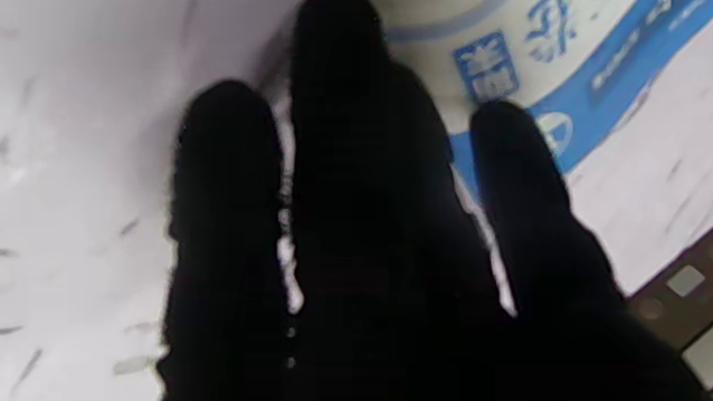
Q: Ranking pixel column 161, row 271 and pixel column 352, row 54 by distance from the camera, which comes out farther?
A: Pixel column 161, row 271.
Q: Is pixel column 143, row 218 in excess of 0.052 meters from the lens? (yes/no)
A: Yes.
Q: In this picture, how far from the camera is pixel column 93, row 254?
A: 0.12 meters.
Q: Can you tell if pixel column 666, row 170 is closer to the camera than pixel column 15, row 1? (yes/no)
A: No.
